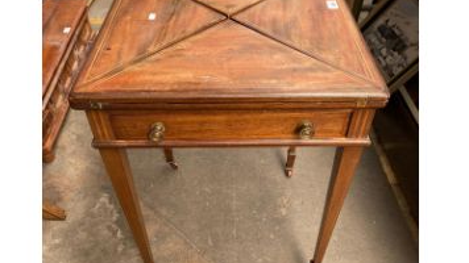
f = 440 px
### how long is the triangular top flap @ column 228, row 70 actually, not in the image
about 48.0 cm

### Before I go further, how long is the drawer front?
about 42.7 cm

